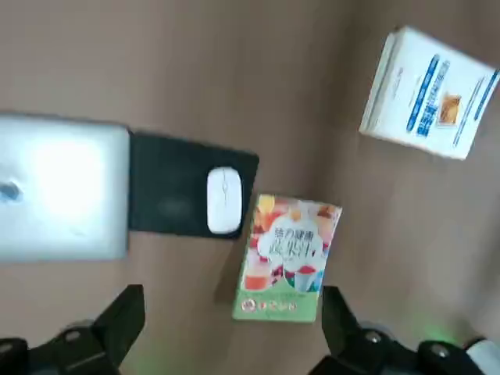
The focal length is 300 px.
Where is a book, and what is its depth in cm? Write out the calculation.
Position in the image: (287, 258)
Endpoints: (273, 321), (300, 199)
Apparent size = √((300 − 273)² + (321 − 199)²) = 125 px
Actual size ≈ 24.5 cm
Distance = focal length × actual size ÷ apparent size = 300 × 24.5 ÷ 125 = 58.8 cm
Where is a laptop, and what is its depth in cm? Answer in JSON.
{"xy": [62, 187], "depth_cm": 42.4}
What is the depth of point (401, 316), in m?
0.77
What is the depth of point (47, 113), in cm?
40.1
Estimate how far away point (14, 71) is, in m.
0.38
